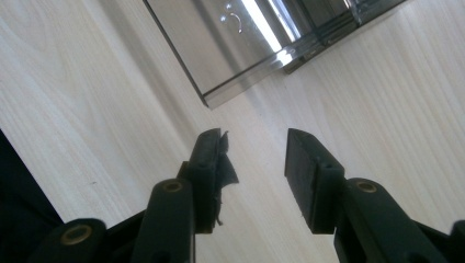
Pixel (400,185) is 0.0 centimetres above the tabletop.
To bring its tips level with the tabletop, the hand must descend 10.6 centimetres.
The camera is 21.6 centimetres above the tabletop.
